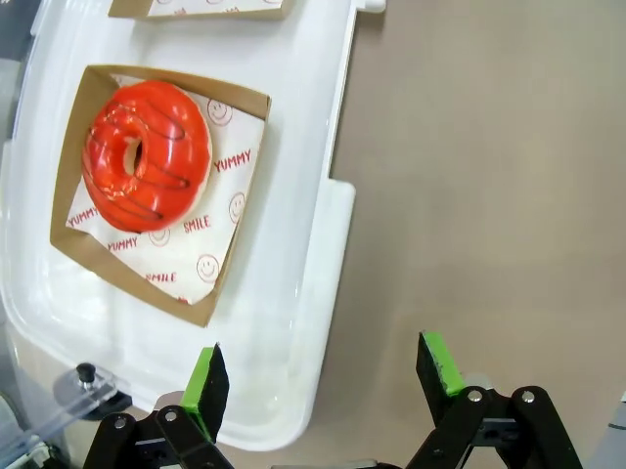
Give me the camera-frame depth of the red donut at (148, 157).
Looks like 17.7 centimetres.
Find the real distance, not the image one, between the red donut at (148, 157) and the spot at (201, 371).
~12.1 centimetres
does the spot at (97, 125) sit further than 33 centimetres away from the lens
No.
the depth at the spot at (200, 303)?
About 20.4 centimetres from the camera.
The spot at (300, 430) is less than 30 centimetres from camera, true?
Yes.
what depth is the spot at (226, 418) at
It's roughly 21.7 centimetres from the lens.
